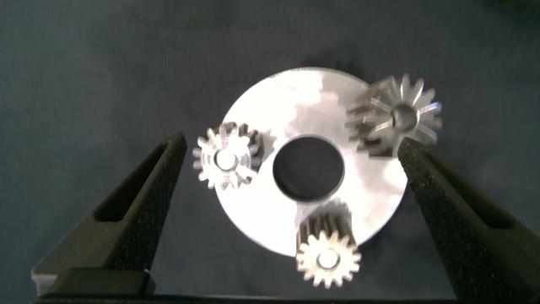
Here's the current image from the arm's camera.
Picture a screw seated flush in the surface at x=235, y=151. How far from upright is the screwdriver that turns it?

about 6 deg

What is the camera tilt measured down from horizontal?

about 76 deg

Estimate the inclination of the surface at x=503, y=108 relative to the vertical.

about 90 deg

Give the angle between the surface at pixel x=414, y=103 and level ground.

about 22 deg

